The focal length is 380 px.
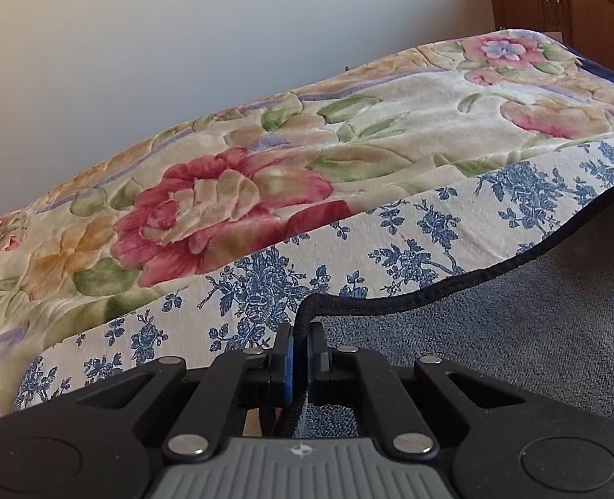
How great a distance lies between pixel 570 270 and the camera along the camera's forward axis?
0.604 ft

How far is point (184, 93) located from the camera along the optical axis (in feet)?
4.067

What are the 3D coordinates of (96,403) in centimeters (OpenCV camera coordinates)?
(-4.7, 3.5, 7.1)

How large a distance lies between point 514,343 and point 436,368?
106 mm

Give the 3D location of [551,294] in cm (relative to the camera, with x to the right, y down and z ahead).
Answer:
(13.7, 2.5, 18.1)

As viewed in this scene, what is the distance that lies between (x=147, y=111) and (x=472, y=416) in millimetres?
1423

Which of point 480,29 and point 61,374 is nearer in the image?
point 61,374

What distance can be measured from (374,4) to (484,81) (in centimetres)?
93.5

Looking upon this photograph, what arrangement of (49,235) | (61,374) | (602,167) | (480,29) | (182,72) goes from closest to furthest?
(61,374) < (602,167) < (49,235) < (182,72) < (480,29)

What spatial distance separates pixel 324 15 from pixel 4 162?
1369 millimetres

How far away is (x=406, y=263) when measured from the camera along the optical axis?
0.246m

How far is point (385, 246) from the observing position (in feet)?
0.862

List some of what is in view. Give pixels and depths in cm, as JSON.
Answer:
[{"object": "white wall", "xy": [146, 18], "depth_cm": 104.8}, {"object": "blue-and-white flowered cloth", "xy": [428, 228], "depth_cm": 26.5}, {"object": "floral blanket", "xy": [223, 192], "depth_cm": 43.4}, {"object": "towel", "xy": [555, 325], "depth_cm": 16.6}]

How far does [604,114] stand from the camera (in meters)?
0.379

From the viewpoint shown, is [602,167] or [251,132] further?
[251,132]

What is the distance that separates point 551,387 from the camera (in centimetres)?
14.1

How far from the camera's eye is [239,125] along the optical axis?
57.1 cm

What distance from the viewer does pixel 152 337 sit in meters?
0.246
